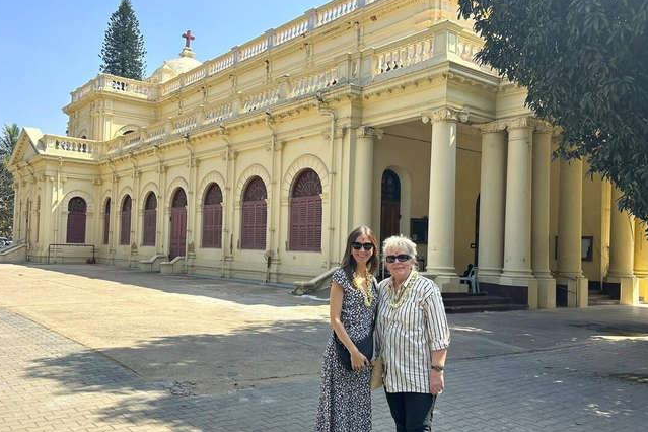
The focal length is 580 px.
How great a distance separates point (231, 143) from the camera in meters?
20.7

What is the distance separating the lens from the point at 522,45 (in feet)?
25.2

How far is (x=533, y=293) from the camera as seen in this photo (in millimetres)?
14455

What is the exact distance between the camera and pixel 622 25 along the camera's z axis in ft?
19.9

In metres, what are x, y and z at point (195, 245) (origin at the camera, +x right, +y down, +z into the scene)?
(-5.08, 1.18, 22.91)

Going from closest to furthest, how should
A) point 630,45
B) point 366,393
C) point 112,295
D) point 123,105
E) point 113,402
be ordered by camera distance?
point 366,393
point 113,402
point 630,45
point 112,295
point 123,105

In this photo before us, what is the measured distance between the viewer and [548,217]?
1537 cm

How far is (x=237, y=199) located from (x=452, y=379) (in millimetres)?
14834

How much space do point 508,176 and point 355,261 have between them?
11.8 metres

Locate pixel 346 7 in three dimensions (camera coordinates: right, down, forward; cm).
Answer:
(77, -722, 2001)

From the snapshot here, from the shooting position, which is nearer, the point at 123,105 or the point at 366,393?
the point at 366,393

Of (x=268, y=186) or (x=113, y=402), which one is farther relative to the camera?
(x=268, y=186)

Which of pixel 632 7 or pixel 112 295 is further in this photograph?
pixel 112 295

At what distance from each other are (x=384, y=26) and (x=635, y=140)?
13.0 metres

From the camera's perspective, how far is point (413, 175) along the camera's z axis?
17.6 metres

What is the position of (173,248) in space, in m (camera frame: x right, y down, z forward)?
(-6.37, 1.39, 24.62)

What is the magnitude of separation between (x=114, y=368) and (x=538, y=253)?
37.8ft

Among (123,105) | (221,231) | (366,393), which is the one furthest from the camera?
(123,105)

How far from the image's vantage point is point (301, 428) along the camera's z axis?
4.79m

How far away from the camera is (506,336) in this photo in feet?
32.6

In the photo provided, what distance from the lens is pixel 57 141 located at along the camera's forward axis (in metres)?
30.5

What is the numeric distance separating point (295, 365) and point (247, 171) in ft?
44.9

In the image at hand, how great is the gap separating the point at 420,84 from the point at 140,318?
8495 mm
